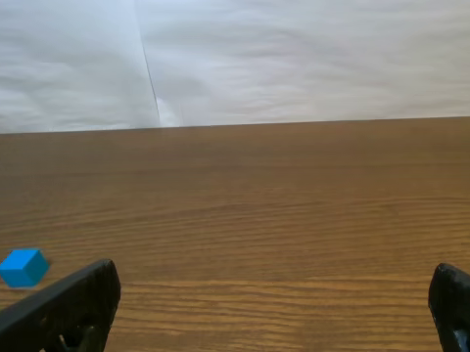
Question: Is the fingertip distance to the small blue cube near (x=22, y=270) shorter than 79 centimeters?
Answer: yes

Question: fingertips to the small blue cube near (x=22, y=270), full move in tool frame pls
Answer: 24.4 centimeters to the left; 14.8 centimeters down; 15.0 centimeters forward

